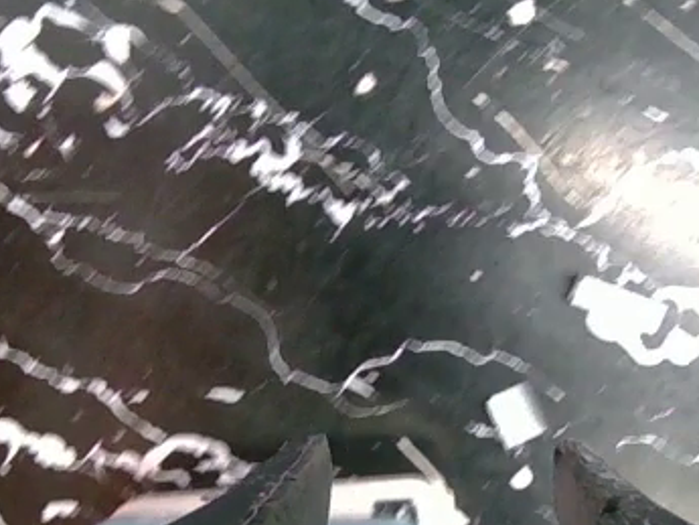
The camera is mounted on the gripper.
Question: How far do you reckon the point at [357, 82] is from the point at [578, 175]?
A) 6.9 centimetres
B) 11.0 centimetres
Answer: A) 6.9 centimetres

Question: Compute the depth of the point at [146, 323] in camera coordinates.
A) 48.3 centimetres
B) 25.2 centimetres
C) 13.2 centimetres
D) 6.9 centimetres
Answer: B) 25.2 centimetres

Question: The point at [357, 82] is less than 60 centimetres from camera, true?
A) Yes
B) No
Answer: A) Yes

Question: Check: the point at [390, 55] nearer than 50 centimetres to camera?
A) No
B) Yes
Answer: B) Yes

Question: What distance is the point at [566, 428] from the camera at?
A) 12.8 centimetres
B) 41.6 centimetres
C) 23.1 centimetres
D) 7.1 centimetres
Answer: C) 23.1 centimetres

